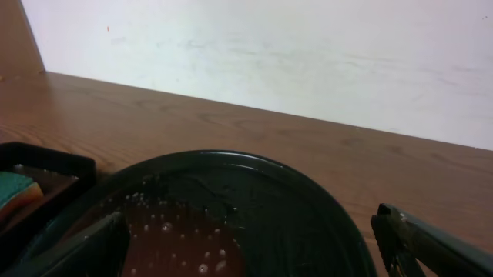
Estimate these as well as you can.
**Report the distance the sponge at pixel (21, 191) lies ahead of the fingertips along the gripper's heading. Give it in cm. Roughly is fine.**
19 cm

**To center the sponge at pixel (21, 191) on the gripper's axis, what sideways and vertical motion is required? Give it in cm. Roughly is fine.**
29 cm to the left and 12 cm down

